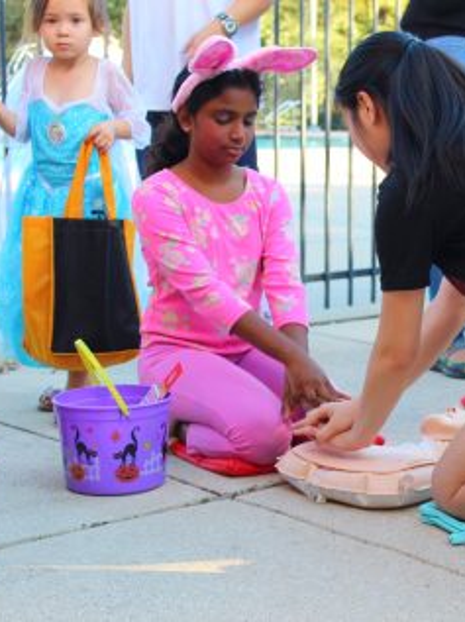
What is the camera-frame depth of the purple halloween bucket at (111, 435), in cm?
332.6
